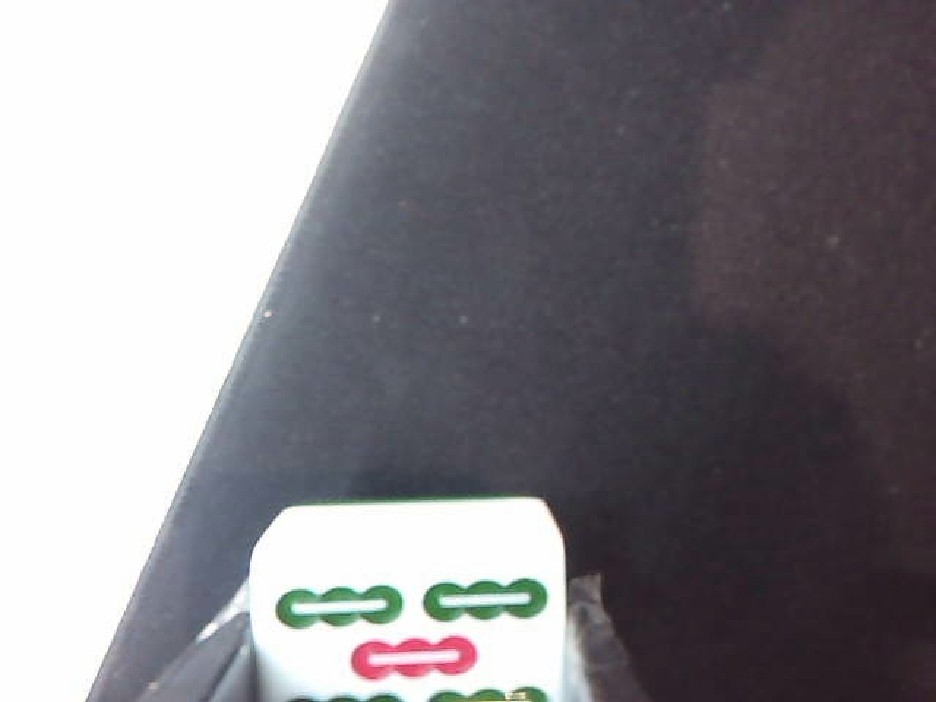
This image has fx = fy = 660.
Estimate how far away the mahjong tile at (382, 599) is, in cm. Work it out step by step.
Actual span ≈ 4.3 cm
Edge pixels: (247, 599), (566, 599)
Apparent span = 566 - 247 = 319 px
Distance from the camera = focal length × actual span / apparent span = 660 × 4.3 / 319 = 8.9 cm
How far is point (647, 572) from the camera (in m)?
0.11
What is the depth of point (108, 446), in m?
0.13
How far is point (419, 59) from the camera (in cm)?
10.7
